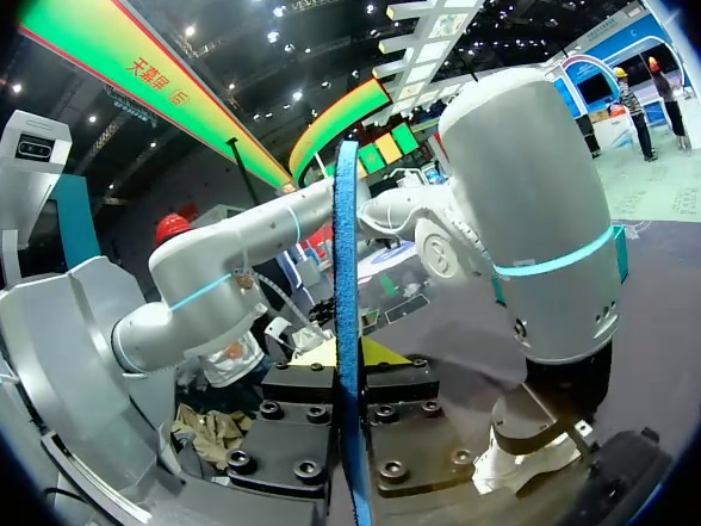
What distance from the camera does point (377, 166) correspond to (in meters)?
7.671

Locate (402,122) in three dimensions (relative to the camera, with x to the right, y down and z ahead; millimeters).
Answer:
(1790, -4793, 7561)

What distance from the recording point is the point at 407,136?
7423 millimetres

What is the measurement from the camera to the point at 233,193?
271.50 inches

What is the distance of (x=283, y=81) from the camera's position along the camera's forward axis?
5.236 m

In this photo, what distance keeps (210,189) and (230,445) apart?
7.232 metres

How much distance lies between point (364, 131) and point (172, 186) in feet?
21.161

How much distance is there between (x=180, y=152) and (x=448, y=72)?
9.070 meters

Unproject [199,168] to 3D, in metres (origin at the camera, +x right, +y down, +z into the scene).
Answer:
(-4.644, -2.821, 6.361)

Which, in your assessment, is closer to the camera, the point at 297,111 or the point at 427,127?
the point at 297,111

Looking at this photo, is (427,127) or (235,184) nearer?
(235,184)

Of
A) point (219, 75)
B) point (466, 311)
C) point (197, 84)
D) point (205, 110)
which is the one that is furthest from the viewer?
point (205, 110)

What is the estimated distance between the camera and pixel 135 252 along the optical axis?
546.2 centimetres

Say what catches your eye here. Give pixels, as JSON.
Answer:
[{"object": "insole", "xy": [345, 272]}]

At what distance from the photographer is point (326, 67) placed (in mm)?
5245

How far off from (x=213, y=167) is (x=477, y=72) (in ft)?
31.021

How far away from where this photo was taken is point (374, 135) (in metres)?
7.623

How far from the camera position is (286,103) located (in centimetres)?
608.6
